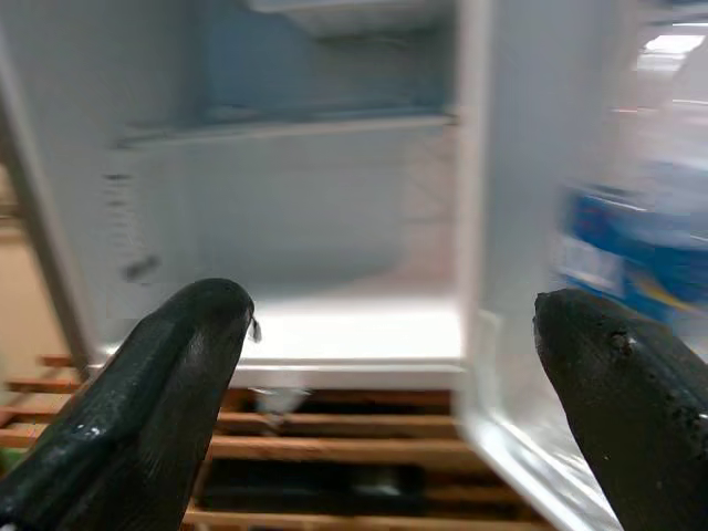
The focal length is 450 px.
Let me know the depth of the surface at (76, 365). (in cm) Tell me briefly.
The surface at (76, 365) has a depth from the camera of 42.3 cm.

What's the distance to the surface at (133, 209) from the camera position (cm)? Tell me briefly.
Relative to the camera, the surface at (133, 209) sits at a depth of 46.5 cm.

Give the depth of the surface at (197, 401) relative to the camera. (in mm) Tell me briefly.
Measured from the camera, the surface at (197, 401) is 74 mm away.

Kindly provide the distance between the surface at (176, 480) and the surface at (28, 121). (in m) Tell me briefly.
Going straight from the surface at (176, 480) to the surface at (28, 121) covers 0.395 m.

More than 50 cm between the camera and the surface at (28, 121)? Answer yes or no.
no

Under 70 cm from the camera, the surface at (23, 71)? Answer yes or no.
yes

